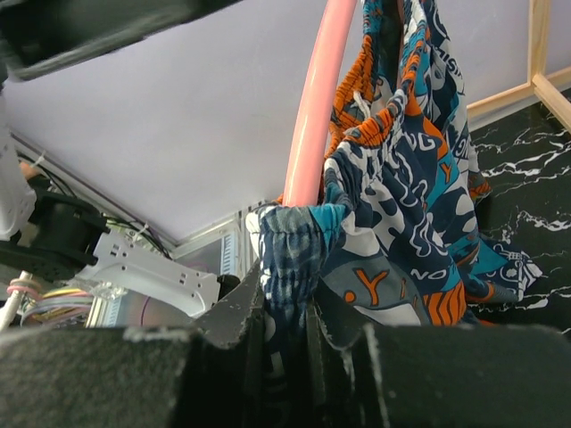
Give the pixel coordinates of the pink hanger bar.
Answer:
(317, 107)

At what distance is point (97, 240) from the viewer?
0.443 meters

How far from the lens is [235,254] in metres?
0.806

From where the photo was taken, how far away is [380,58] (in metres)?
0.201

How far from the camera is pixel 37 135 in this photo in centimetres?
65.7

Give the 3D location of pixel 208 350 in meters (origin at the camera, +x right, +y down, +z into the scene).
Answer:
(-0.010, 0.016, 0.041)

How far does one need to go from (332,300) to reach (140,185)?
2.543 ft

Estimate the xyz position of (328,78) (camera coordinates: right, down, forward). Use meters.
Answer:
(0.013, -0.047, 0.118)

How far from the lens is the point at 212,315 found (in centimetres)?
8.5

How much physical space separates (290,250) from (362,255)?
6.9 centimetres

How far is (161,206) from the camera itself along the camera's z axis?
0.842 metres

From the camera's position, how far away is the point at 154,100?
24.88 inches

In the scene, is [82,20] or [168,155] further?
[168,155]

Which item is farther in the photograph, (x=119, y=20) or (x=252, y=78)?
(x=252, y=78)

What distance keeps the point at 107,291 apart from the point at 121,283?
552 mm

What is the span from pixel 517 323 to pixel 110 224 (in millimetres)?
817

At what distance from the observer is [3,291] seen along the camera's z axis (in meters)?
1.146
